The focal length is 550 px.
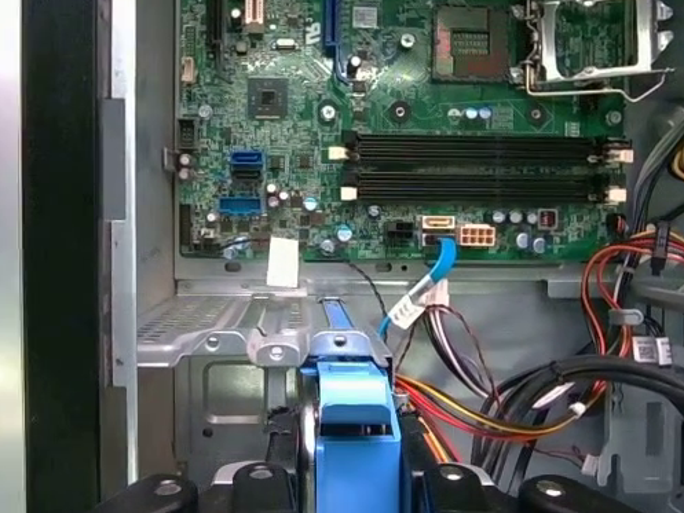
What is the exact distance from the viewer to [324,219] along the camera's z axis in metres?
0.295

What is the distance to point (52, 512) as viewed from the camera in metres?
0.138

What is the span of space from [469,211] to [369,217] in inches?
2.16

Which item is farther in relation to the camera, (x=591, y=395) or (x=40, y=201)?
(x=591, y=395)

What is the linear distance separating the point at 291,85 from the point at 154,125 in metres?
0.081

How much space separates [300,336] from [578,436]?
237 millimetres

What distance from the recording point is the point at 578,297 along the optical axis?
317 millimetres

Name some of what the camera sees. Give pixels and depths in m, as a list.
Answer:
- disk [358, 449]: 0.134 m
- board [424, 103]: 0.297 m

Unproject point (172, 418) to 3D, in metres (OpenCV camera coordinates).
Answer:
(-0.096, 0.092, 0.307)

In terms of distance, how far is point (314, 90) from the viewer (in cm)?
29.2

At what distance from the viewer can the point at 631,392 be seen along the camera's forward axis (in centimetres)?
27.1

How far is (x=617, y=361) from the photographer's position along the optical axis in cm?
25.4

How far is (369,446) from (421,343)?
0.186 meters

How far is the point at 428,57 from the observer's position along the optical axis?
296mm

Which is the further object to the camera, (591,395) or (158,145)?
(591,395)

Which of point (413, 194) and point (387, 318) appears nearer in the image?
point (387, 318)

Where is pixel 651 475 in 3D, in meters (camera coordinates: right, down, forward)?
(0.150, 0.106, 0.275)

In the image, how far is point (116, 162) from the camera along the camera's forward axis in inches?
5.49
